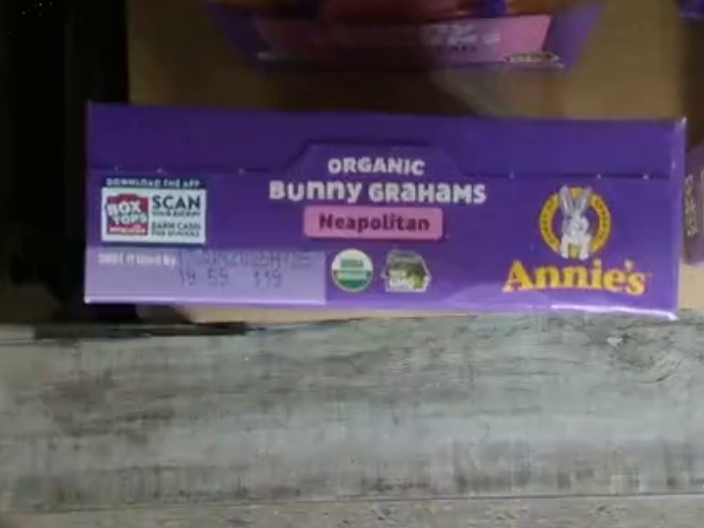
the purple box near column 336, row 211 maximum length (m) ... 0.13
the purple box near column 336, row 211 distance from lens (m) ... 0.23
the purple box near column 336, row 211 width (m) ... 0.04
